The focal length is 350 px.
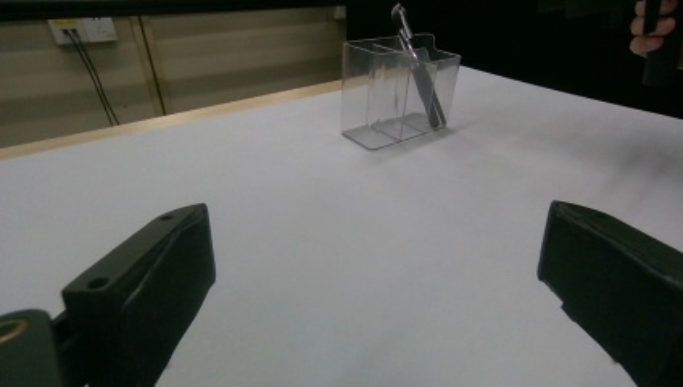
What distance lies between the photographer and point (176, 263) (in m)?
0.07

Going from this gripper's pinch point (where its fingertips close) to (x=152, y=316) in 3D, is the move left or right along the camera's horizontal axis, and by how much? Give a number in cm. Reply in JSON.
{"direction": "left", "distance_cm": 4.5}

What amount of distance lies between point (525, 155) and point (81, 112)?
1.42 m

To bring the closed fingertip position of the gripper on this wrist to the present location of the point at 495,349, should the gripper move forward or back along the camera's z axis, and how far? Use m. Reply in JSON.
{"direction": "forward", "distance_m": 0.072}

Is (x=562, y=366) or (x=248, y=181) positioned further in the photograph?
(x=248, y=181)

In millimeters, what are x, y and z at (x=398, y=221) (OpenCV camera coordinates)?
(45, 22, 275)

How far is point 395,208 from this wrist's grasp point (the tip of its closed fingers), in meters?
0.18

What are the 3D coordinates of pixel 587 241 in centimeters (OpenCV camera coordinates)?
(5.3, 1.0, 7.5)

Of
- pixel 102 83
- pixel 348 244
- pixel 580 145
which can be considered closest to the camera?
pixel 348 244

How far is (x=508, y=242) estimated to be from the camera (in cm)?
25.9

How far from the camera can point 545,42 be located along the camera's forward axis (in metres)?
0.80

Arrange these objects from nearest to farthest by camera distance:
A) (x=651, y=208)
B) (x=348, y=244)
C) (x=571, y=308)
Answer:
1. (x=571, y=308)
2. (x=348, y=244)
3. (x=651, y=208)

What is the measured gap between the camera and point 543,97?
54.7cm

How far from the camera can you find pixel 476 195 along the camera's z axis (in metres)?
0.31

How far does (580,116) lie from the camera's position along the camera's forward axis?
0.48 meters

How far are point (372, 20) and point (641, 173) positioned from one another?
1089 millimetres

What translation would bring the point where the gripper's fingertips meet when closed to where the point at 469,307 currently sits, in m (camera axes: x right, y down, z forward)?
(0.067, 0.060, 0.095)

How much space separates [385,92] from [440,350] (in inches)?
9.56

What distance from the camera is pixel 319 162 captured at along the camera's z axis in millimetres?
350

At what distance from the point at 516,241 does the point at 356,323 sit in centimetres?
14.2

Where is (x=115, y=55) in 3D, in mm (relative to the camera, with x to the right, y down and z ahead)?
(-798, -486, 1220)

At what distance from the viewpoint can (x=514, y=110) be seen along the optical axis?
49.3 cm

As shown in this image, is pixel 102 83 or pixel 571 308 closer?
pixel 571 308

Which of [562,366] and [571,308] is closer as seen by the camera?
[571,308]

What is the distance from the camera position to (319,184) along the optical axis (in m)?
0.32

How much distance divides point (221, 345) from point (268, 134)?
10.43 inches

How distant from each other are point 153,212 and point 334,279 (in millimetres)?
158
